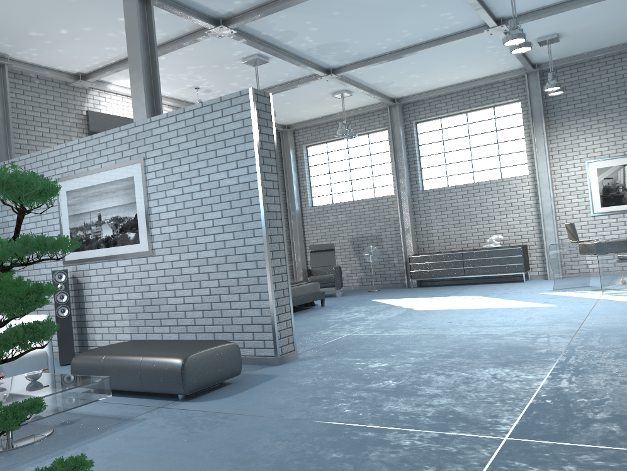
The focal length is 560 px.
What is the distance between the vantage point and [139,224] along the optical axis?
19.1 ft

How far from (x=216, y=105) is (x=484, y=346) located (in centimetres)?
327

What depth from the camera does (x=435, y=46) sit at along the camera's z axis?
8516mm

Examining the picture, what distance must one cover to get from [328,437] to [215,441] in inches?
24.7

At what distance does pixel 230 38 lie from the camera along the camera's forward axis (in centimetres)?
768

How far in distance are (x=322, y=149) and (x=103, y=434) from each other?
1054cm

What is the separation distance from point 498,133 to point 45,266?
859cm

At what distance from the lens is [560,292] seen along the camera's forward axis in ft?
27.0

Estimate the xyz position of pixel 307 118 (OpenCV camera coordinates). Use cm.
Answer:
(-14, -268, 1285)

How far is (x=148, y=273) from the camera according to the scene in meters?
5.80

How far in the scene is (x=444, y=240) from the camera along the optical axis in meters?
11.6

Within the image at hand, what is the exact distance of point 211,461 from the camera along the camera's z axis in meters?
2.77

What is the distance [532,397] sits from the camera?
3289mm

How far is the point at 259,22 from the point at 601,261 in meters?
5.48

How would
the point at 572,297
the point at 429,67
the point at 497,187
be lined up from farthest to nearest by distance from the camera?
the point at 497,187, the point at 429,67, the point at 572,297

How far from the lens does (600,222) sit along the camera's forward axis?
10.1 m

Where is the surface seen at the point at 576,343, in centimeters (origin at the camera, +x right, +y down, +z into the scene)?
(217, 90, 463)

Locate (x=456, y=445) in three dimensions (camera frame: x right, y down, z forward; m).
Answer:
(0.68, 0.99, 2.66)

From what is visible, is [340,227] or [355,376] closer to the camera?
[355,376]

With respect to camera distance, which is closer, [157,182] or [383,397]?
[383,397]

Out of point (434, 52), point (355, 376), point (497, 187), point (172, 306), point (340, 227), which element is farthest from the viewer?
point (340, 227)

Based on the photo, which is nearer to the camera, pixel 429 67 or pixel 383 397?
pixel 383 397

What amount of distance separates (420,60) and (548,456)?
26.6 ft
